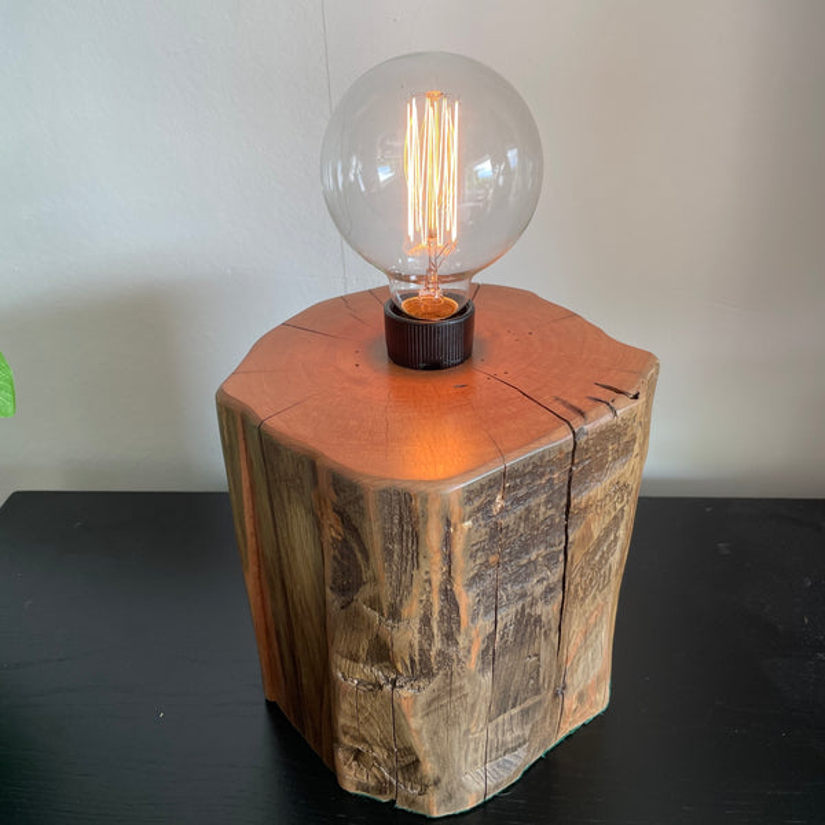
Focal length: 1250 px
From the viewpoint of this shot, is the bulb glass sphere @ x=431, y=173 under 40cm away? Format: JSON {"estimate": false}
the depth at the glowing filament @ x=432, y=176? In cm, please. Format: JSON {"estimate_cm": 53.3}
Estimate the camera's range to the spot at x=285, y=534. In cm, please. Format: JSON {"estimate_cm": 53.9}
How far from the camera would you say the spot at x=657, y=447 is? In cm, please. Format: JSON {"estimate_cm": 78.2}
Range to the spot at x=234, y=158? In cm, please. Format: JSON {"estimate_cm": 68.0}
